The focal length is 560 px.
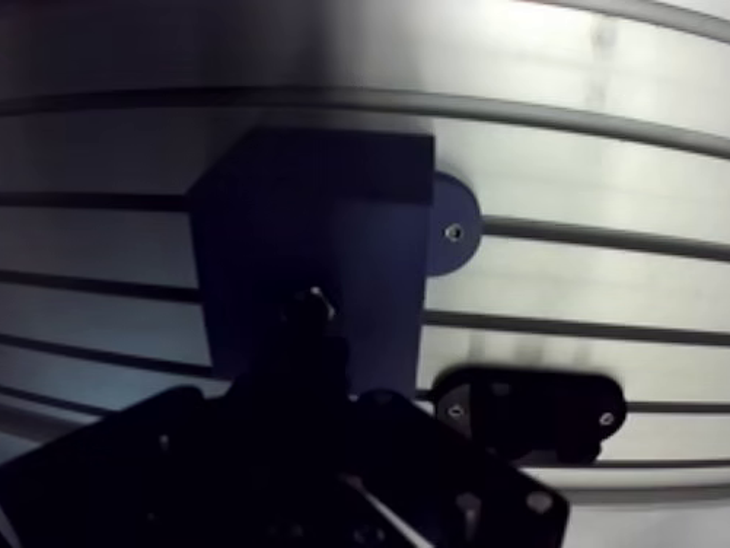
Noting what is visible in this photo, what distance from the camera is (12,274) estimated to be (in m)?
0.284

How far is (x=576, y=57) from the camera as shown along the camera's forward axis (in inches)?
7.48

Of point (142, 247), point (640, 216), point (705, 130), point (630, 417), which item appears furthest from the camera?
point (630, 417)

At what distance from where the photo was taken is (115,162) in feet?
0.777

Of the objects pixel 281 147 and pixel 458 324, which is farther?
pixel 458 324

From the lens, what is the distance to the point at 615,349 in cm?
25.7

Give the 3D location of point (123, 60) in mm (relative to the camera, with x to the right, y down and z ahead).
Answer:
(-105, -91, 211)

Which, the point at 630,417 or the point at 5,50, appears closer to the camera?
the point at 5,50

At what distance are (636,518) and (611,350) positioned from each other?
143 mm

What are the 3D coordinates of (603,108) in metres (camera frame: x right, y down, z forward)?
(0.093, -0.066, 0.198)

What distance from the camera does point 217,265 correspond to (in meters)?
0.174

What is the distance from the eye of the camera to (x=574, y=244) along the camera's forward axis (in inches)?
9.10

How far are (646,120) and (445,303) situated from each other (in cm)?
12.1

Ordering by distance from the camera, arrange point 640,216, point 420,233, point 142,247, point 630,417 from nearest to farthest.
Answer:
point 420,233, point 640,216, point 142,247, point 630,417

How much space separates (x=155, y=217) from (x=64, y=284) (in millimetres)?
83

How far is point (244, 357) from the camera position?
0.192m

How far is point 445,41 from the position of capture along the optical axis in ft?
0.639

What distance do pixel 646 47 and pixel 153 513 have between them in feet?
0.711

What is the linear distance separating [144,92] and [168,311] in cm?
11.2

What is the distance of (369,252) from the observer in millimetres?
165

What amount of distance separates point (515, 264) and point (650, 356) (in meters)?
0.093

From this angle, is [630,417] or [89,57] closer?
[89,57]

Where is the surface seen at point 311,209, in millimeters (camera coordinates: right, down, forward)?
(-16, -19, 161)
